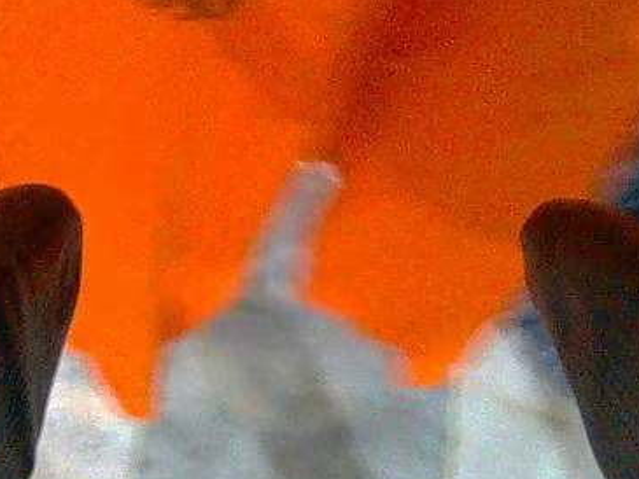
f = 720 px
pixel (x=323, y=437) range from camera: 28 inches
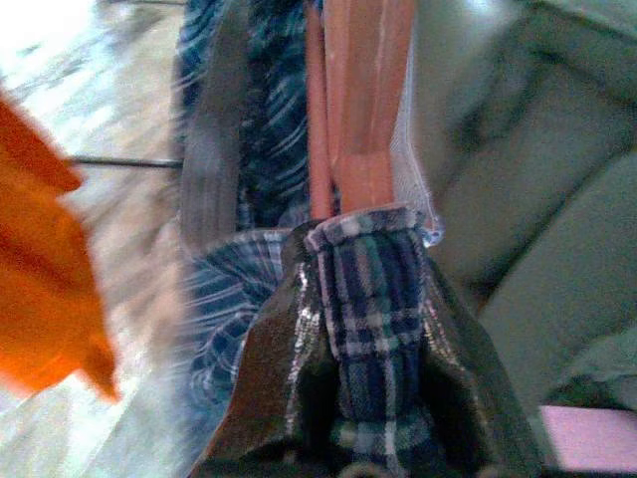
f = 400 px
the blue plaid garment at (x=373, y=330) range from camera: 2 inches
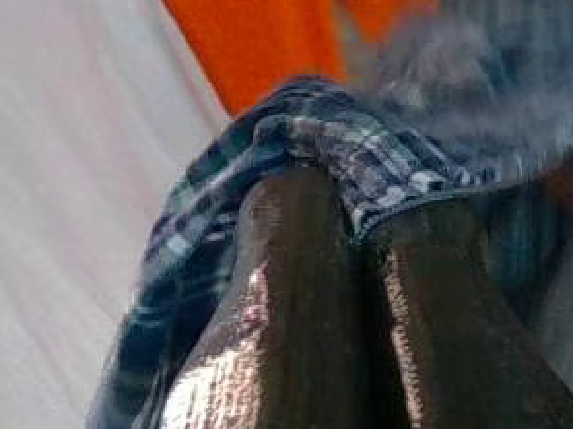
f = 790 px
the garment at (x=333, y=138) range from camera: 4 inches
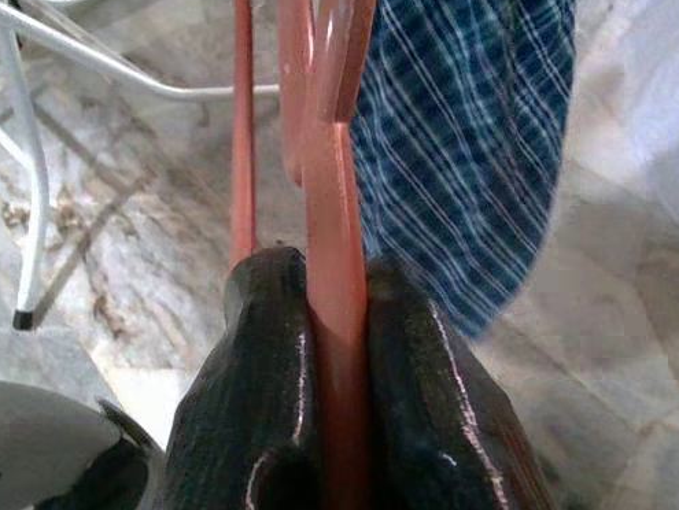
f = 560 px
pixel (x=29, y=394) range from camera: 13 inches
